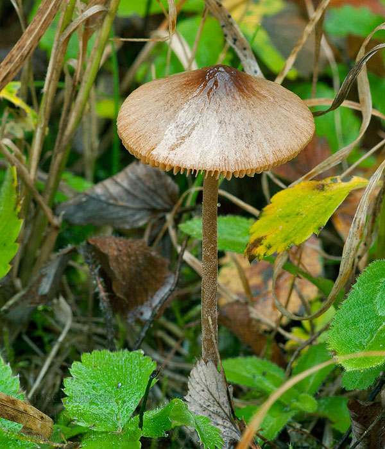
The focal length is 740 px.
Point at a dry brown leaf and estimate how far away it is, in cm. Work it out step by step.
Position in the image: (124, 199)
Edges: (58, 213), (176, 185)
Size in pixels = √((176 - 58)² + (213 - 185)²) = 121 px
Physical size ≈ 2.6 cm
Depth = focal length × physical size / size in pixels = 740 × 2.6 / 121 = 15.9 cm
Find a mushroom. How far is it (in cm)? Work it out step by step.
Position in the image: (212, 144)
Edges: (205, 360), (220, 65)
Size in pixels = √((220 - 205)² + (360 - 65)²) = 295 px
Physical size ≈ 4.1 cm
Depth = focal length × physical size / size in pixels = 740 × 4.1 / 295 = 10.3 cm
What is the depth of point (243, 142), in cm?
9.9
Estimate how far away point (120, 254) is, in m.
0.139
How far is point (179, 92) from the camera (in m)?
0.105
